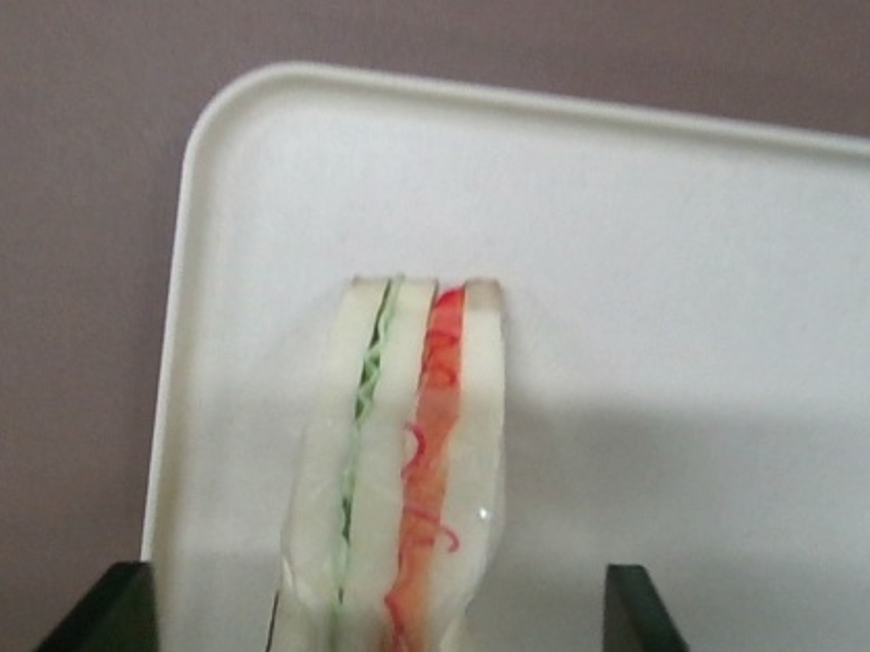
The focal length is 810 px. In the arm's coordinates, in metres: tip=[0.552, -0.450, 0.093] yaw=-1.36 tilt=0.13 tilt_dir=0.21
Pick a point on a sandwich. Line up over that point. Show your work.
Sandwich: pixel (393, 540)
Going straight down, the gripper lands at: (394, 537)
Error right in the image ≈ 0.000 m
Error up in the image ≈ -0.001 m
Image right, in the arm's axes = (cos(yaw), sin(yaw)) = (cos(-1.36), sin(-1.36)) = (0.209, -0.978)
Image up, in the arm's axes = (-sin(yaw), cos(yaw)) = (0.978, 0.209)
Move = error right × image right + error up × image up = 0.000 × (0.209, -0.978) + (-0.001) × (0.978, 0.209) = (-0.001, 0.000) m
Target = tip + move = (0.552, -0.450) + (-0.001, 0.000) = (0.551, -0.450) m
Distance to move = √((-0.001)² + 0.000²) = 0.001 m
Lined up to begin with (within 0.02 m)? 0.001 < 0.02, so yes
